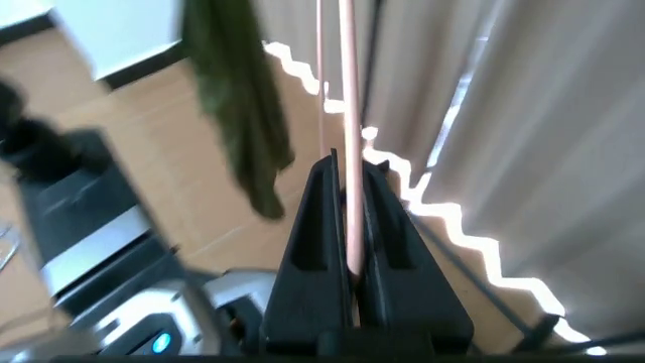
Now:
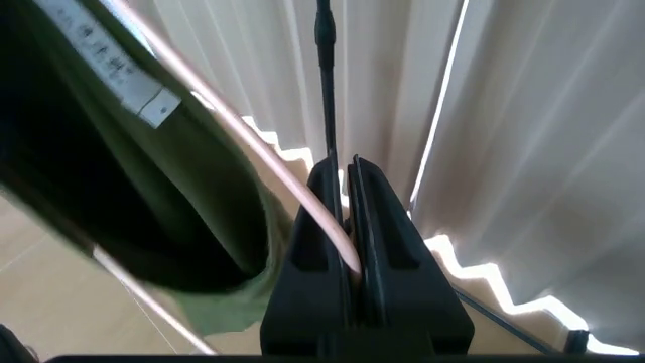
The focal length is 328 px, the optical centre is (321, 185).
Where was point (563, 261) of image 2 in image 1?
[551, 236]
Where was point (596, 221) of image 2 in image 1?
[585, 196]
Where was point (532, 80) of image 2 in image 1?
[555, 50]
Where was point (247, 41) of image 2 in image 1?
out of view
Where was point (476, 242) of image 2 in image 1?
[478, 209]
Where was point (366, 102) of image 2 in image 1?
[409, 58]
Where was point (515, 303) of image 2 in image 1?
[503, 275]
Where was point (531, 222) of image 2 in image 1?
[531, 195]
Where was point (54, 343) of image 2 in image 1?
hidden
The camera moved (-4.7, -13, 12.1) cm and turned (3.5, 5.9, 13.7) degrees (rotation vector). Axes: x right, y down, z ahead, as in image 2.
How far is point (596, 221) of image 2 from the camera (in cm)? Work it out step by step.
In image 1: (585, 196)
Lens distortion: small
Corrected for the turn = (585, 196) rotated by (-3.5, -5.9, -13.7) degrees = (531, 160)
Disparity in x = 531 - 596 = -65 px
Pixels from centre = 531 - 321 = 210 px
Depth = (focal length * move right - pixels from centre * move ahead) / disparity = (328 * (-4.7) - 210 * 12.1) / (-65) = (-1541.6 - 2541) / (-65) = -4082.6 / (-65) = 62.8 cm
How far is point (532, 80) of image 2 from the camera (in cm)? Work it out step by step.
In image 1: (555, 50)
Lens distortion: small
Corrected for the turn = (555, 50) rotated by (-3.5, -5.9, -13.7) degrees = (470, 37)
Disparity in x = 470 - 532 = -62 px
Pixels from centre = 470 - 321 = 149 px
Depth = (focal length * move right - pixels from centre * move ahead) / disparity = (328 * (-4.7) - 149 * 12.1) / (-62) = (-1541.6 - 1802.9) / (-62) = -3344.5 / (-62) = 53.9 cm
